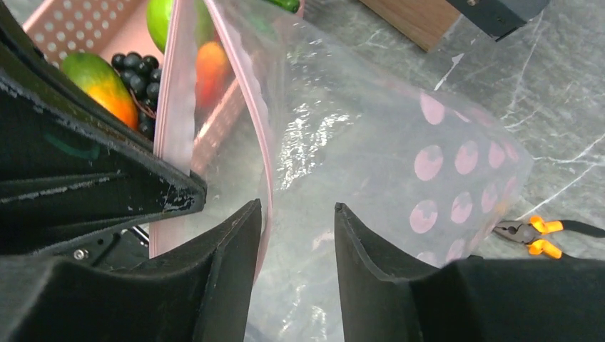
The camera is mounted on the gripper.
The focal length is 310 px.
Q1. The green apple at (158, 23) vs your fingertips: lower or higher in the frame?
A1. Higher.

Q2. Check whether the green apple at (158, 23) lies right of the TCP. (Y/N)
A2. N.

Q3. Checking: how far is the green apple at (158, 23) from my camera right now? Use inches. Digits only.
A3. 12.7

